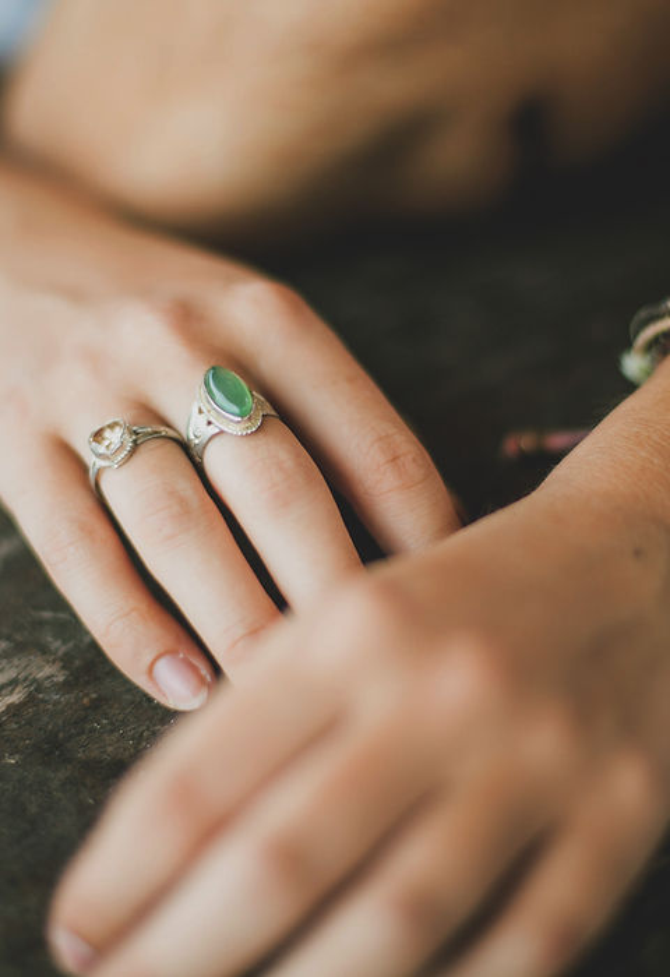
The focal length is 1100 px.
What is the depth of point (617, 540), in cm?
20.5
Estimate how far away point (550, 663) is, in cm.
18.5
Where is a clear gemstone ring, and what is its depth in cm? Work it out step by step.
Location: (120, 445)
Edge pixels: (91, 461), (170, 427)
Apparent span = sqrt((170 - 91)**2 + (461 - 427)**2) = 86 px
Real span ~ 1.9 cm
Depth = focal length * real span / apparent span = 1100 * 1.9 / 86 = 24.3 cm
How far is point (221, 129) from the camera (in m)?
0.328
